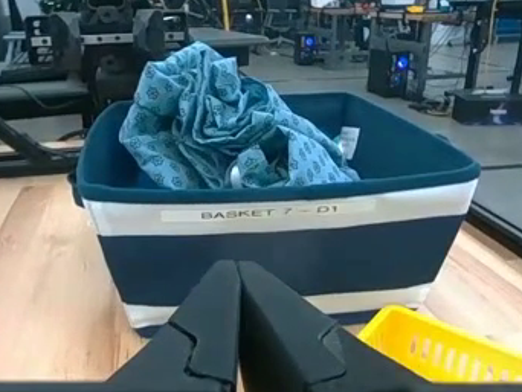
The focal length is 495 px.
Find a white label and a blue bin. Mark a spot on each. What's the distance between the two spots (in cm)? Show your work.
White label: at (269, 212), depth ≈ 32.1 cm
Blue bin: at (171, 245), depth ≈ 33.0 cm
Difference in the image plane ≈ 6.7 cm
Depth difference = 33.0 − 32.1 = 0.9 cm
Total distance = √(difference in the image plane² + depth difference²) = √(6.7² + 0.9²) = 6.8 cm
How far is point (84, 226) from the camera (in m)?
0.572
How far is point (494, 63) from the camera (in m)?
4.224
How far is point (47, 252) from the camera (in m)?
0.520
